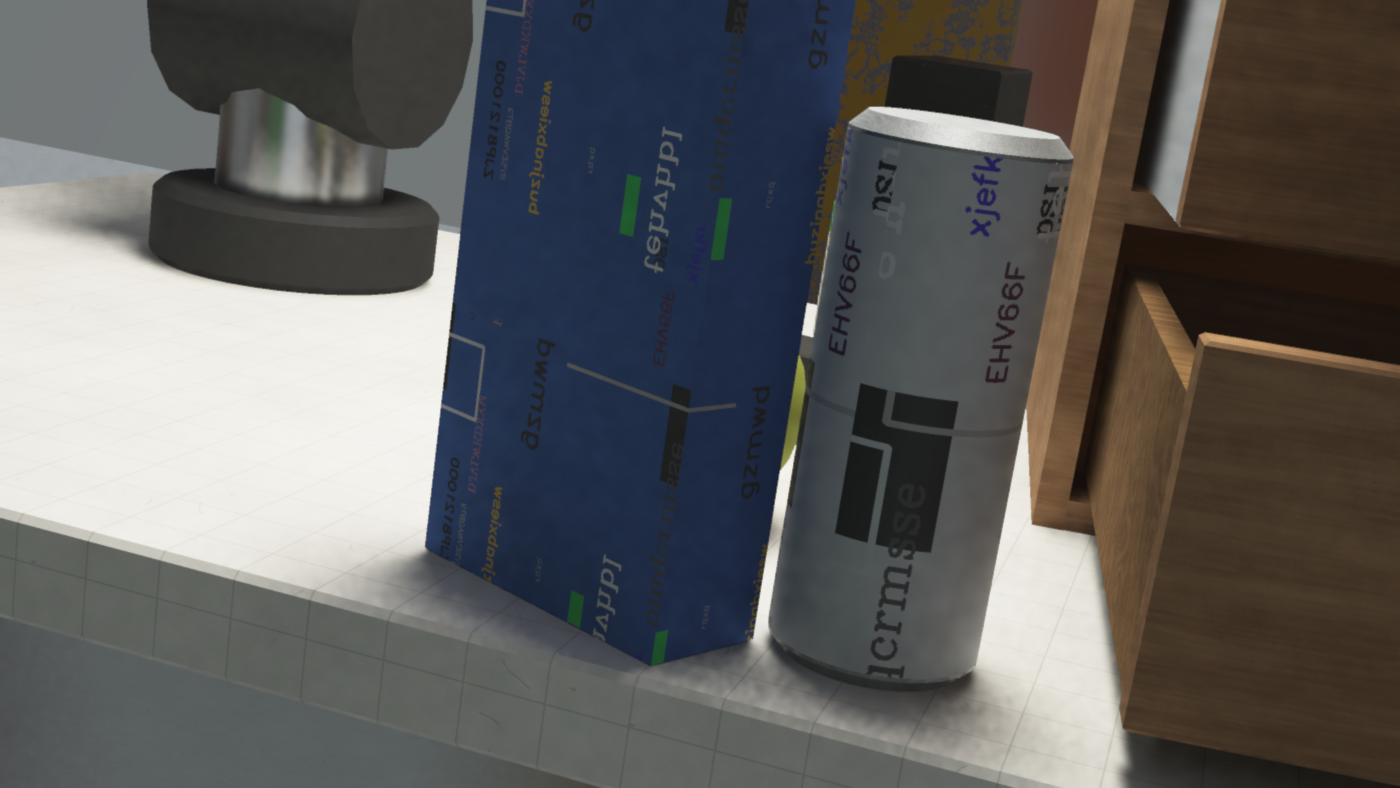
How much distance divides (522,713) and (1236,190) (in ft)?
0.724

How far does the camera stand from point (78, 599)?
0.453 m

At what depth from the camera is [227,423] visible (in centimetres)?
56.0

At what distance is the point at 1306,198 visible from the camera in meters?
0.445

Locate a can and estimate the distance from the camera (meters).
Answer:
(916, 395), 0.402 meters

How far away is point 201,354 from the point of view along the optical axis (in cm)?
64.0

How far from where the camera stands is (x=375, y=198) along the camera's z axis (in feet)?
2.647

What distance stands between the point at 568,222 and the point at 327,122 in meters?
0.377

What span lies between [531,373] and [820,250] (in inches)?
131.56

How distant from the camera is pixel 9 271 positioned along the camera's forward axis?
726mm

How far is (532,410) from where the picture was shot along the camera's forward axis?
43.8 cm

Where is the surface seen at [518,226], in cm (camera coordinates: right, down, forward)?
(-4.5, -4.1, 43.6)

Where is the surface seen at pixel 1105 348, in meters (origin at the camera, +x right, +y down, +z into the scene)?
(0.182, -0.020, 0.795)

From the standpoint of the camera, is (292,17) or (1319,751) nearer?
(1319,751)

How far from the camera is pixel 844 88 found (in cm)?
367.4

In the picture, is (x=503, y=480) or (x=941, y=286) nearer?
(x=941, y=286)

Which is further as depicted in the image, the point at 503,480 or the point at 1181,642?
the point at 503,480

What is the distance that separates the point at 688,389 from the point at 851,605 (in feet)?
0.214
